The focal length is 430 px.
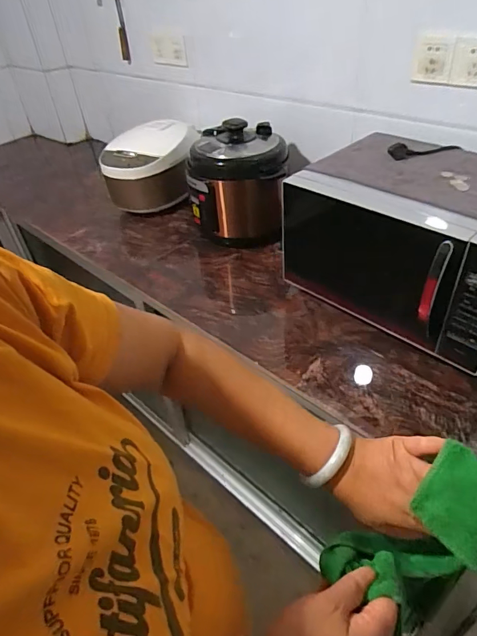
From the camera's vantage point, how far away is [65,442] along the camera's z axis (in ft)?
0.862

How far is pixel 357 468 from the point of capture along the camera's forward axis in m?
0.436

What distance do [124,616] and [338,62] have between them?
59.36 inches

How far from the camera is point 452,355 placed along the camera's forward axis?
29.46 inches

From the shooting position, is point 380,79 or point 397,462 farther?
point 380,79

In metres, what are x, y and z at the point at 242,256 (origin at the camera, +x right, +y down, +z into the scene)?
(0.012, -0.169, 1.172)

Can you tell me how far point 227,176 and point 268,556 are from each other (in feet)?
3.534

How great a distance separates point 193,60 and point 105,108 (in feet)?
1.452

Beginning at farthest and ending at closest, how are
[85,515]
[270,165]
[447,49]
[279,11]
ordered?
[279,11] > [270,165] > [447,49] > [85,515]

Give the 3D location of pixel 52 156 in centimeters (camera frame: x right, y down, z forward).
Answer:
(-90.5, -78.8, 209.3)

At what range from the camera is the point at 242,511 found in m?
1.376

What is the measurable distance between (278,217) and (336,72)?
25.73 inches

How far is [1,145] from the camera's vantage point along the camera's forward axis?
2109 millimetres

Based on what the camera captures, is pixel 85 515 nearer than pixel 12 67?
Yes

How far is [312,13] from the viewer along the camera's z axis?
1201 mm

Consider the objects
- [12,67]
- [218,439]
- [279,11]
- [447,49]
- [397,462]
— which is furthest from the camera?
[12,67]

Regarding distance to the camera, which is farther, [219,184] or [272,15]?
[272,15]

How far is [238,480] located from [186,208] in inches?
35.42

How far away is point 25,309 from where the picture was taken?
0.943 feet

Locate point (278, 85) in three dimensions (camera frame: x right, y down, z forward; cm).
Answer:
(14.5, -84.8, 156.8)

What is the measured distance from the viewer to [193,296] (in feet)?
3.489

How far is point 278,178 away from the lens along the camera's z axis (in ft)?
3.297

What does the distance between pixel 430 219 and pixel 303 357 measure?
0.339 meters
